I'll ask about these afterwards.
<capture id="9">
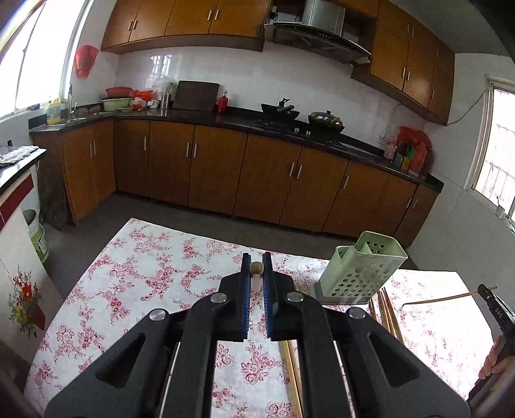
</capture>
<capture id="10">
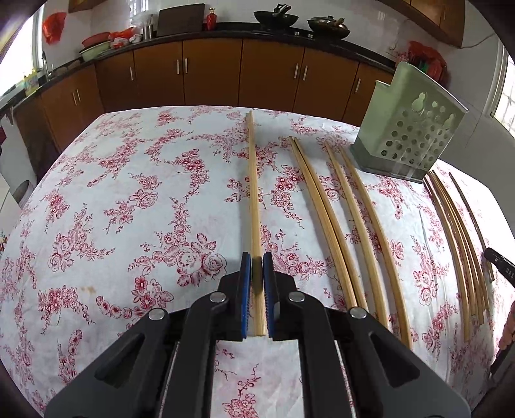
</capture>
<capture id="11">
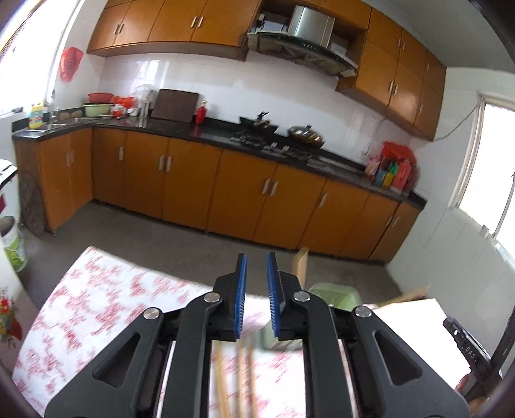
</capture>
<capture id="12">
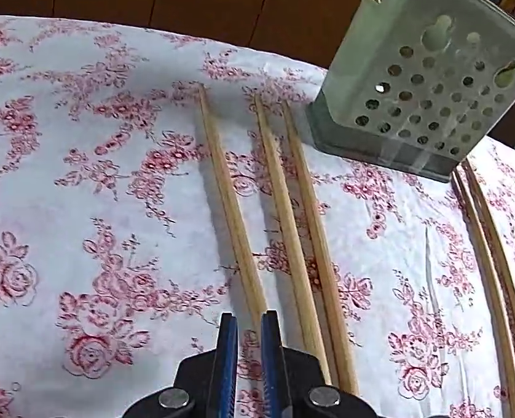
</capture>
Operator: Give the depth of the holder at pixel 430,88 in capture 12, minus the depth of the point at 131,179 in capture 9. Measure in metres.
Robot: -1.22 m
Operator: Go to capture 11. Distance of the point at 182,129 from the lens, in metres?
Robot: 1.29 m
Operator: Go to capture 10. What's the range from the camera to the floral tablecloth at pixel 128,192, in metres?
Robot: 0.16 m
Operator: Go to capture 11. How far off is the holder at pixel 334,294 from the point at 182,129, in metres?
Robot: 1.40 m
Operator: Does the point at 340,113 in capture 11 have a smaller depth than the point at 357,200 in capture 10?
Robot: no
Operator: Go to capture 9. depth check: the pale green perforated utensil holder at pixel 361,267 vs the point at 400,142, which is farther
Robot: the point at 400,142
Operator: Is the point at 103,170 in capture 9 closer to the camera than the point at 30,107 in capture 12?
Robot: no
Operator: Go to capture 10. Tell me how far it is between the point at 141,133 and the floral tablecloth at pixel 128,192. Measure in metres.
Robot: 0.11 m
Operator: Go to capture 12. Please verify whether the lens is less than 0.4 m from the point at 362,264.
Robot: yes
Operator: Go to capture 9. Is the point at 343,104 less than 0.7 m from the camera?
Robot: no
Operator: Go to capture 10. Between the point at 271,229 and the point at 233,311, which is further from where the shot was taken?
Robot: the point at 271,229
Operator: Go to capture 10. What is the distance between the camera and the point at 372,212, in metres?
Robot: 0.16 m
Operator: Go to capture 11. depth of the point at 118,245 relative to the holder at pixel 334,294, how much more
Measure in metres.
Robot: 0.83 m
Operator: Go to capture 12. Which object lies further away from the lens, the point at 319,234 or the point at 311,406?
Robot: the point at 319,234
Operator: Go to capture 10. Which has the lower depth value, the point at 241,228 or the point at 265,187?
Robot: the point at 241,228
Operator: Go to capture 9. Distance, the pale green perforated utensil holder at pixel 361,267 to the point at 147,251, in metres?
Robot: 0.39 m
